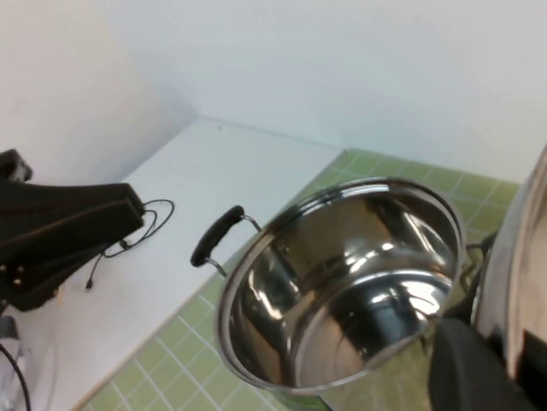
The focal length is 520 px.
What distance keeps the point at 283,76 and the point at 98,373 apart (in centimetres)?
52.1

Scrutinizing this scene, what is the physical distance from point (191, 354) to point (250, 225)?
229 millimetres

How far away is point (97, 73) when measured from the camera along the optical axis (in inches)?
44.50

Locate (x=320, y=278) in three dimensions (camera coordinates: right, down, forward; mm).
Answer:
(51, 66, 553)

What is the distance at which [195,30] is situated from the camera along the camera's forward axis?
0.917 meters

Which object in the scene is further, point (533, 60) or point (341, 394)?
point (533, 60)

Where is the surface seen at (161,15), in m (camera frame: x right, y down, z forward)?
(-0.206, -0.373, 0.971)

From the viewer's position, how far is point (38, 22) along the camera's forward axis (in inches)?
40.02

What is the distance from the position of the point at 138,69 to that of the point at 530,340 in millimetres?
1245

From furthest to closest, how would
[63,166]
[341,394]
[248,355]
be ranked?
1. [63,166]
2. [248,355]
3. [341,394]

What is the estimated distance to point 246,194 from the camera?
0.893m

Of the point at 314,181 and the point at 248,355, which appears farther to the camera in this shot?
the point at 314,181

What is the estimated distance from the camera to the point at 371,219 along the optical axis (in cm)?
52.6

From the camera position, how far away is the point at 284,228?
0.535 metres

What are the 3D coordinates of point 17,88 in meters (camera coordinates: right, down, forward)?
(-0.497, -0.250, 1.022)

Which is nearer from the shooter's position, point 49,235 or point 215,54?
point 49,235

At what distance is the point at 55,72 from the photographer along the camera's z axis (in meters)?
1.064

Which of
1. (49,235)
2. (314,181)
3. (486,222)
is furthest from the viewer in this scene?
(314,181)

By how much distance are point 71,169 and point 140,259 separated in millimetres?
365

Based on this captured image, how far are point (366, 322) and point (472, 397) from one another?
461 millimetres

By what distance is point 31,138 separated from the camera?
1069 mm

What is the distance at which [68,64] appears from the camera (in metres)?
1.079

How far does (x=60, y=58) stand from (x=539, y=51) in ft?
3.004
